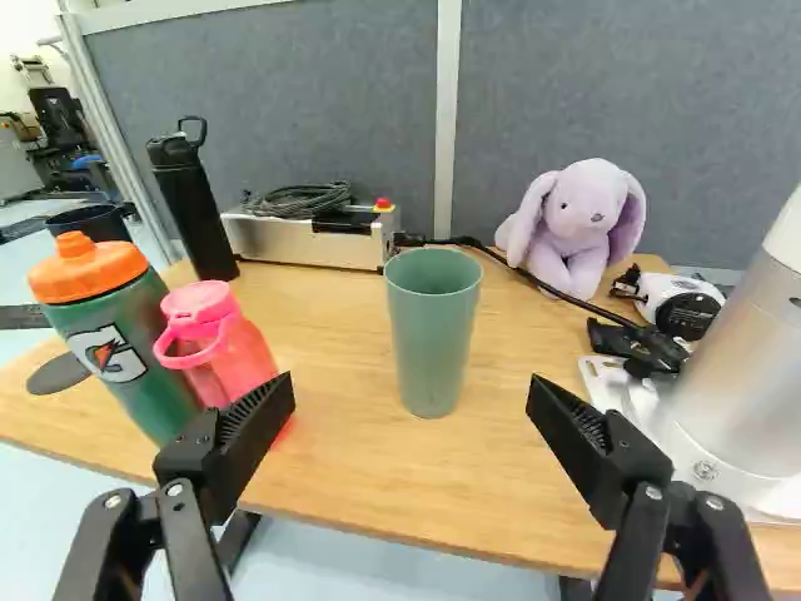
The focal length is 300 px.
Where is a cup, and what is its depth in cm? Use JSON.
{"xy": [433, 332], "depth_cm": 24.4}
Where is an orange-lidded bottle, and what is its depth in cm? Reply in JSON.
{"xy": [132, 332], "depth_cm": 21.0}
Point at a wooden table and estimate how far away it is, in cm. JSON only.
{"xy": [344, 432], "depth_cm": 30.3}
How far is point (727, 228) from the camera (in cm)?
62.6
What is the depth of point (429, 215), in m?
0.711
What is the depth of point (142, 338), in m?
0.217
